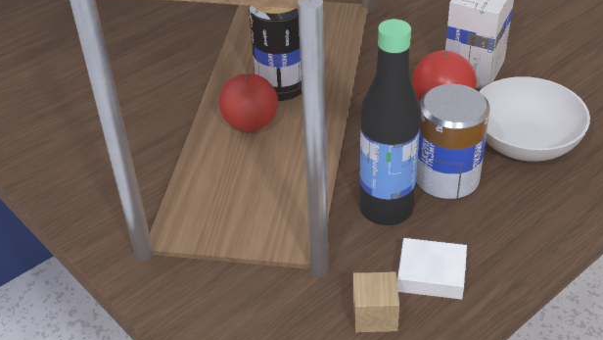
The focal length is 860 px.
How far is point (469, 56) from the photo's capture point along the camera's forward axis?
3.526ft

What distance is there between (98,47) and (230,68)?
41.9cm

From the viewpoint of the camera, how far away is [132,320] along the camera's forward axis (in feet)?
2.781

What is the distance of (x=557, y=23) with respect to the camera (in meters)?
1.207

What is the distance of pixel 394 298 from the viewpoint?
802mm

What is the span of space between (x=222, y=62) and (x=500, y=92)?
36.5 centimetres

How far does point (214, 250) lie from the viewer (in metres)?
0.903

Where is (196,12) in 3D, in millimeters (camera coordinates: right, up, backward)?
(-150, 225, -1253)

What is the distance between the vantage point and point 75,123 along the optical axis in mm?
1074

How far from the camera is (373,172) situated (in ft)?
2.900

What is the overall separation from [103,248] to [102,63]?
253 mm

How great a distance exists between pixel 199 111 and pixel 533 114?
41.0 cm

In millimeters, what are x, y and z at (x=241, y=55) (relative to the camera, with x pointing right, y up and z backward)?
(-80, 152, -1159)

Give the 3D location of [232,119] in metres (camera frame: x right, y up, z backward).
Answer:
(-0.080, 0.059, -1.010)

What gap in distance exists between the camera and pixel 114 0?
1282 millimetres

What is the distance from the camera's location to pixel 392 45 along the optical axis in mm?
790
